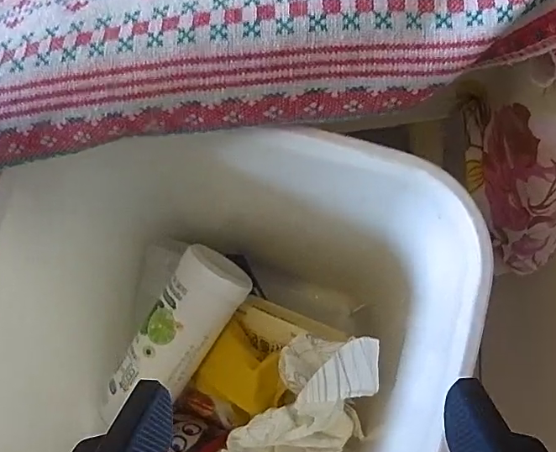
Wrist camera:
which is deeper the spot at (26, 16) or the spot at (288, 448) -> spot at (288, 448)
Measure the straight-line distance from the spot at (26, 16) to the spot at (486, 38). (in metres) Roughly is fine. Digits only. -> 0.18
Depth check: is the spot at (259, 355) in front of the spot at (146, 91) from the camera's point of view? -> No.
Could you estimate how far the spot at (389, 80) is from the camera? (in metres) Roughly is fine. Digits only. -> 0.17
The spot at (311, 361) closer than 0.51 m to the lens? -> Yes.
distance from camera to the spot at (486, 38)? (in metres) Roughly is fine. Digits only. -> 0.16
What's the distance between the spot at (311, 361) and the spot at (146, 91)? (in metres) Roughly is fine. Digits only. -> 0.18
